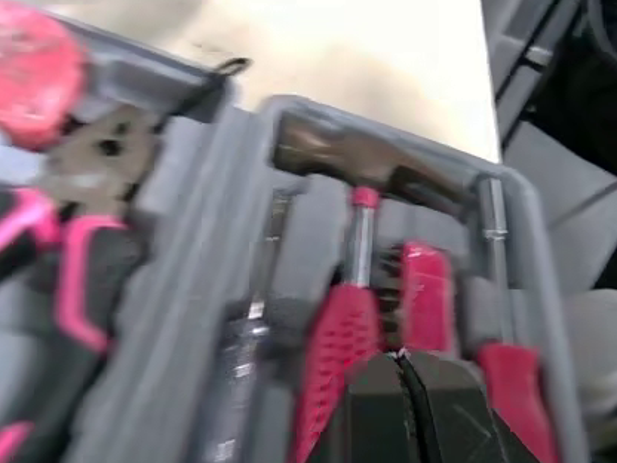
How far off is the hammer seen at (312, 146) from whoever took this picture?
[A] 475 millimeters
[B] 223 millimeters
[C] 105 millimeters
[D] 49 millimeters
B
